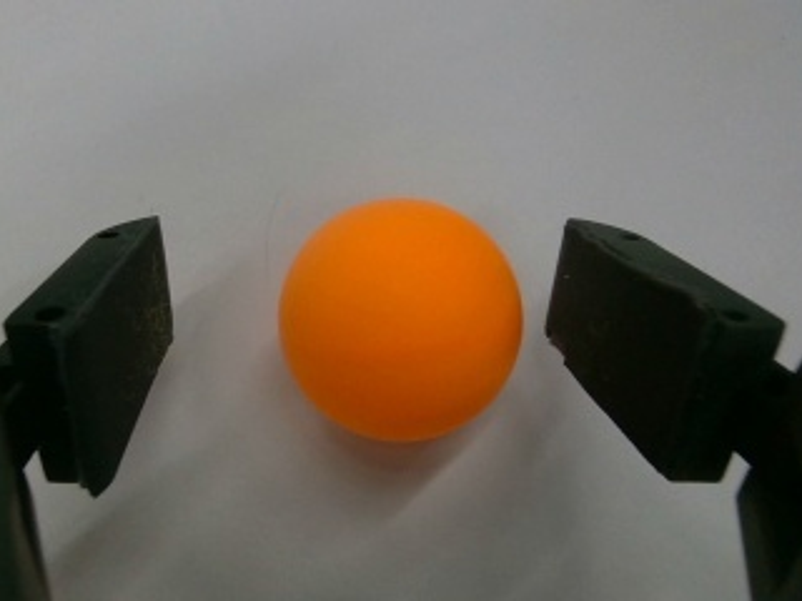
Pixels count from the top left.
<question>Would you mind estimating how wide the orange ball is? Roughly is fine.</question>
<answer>36 millimeters</answer>
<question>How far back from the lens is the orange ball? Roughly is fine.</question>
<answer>76 millimeters</answer>
